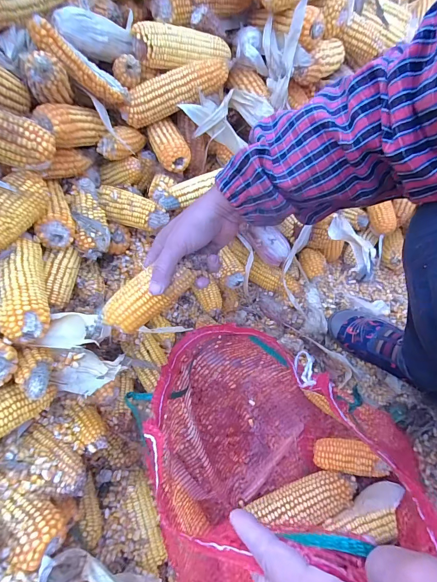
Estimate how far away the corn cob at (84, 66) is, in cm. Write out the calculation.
Edges: (28, 21), (124, 104)
Real size: about 16.8 cm
Size in pixels = sqrt((124 - 28)^2 + (104 - 21)^2) = 127 px
Focal length: about 330 px
Distance from the camera = focal length * real size / size in pixels = 330 * 16.8 / 127 = 43.7 cm
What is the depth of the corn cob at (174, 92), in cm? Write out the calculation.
Edges: (121, 115), (228, 66)
Real size: about 17.7 cm
Size in pixels = sqrt((228 - 121)^2 + (115 - 66)^2) = 118 px
Distance from the camera = focal length * real size / size in pixels = 330 * 17.7 / 118 = 49.5 cm
